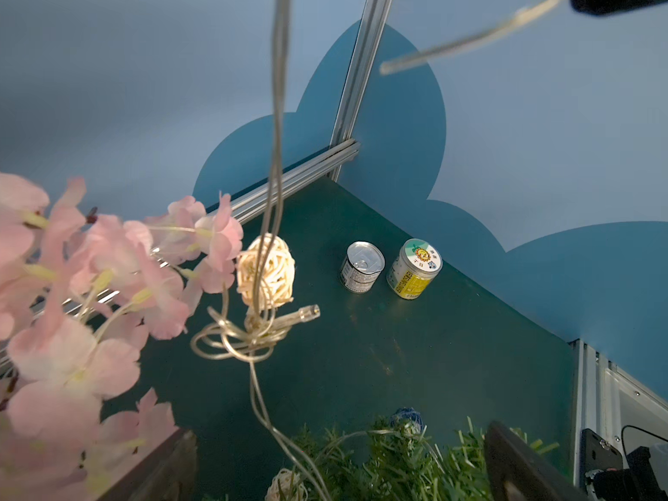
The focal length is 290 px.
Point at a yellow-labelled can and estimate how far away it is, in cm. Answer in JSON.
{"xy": [414, 270], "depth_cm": 55.3}
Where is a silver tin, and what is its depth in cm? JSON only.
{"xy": [362, 268], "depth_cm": 53.7}
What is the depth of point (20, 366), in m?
0.091
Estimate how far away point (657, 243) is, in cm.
50.2
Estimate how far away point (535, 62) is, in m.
0.477
